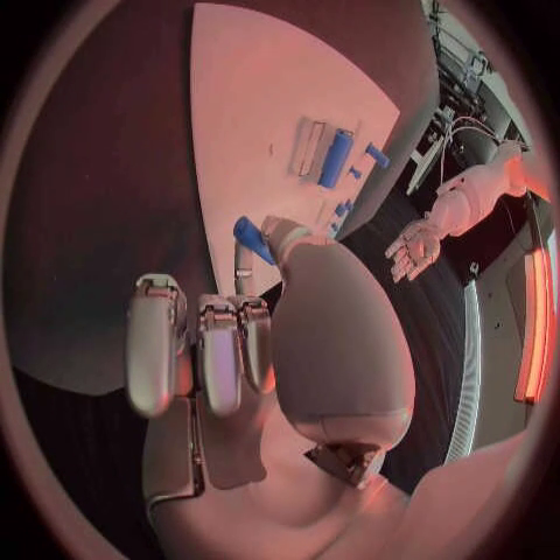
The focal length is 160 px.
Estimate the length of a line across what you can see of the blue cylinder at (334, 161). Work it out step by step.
Real size ≈ 6.4 cm
Edge pixels: (324, 185), (347, 132)
Size in the image = √((347 − 324)² + (185 − 132)²) = 58 px
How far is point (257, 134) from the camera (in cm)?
11.7
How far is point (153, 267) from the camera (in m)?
0.137
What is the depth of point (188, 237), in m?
0.148
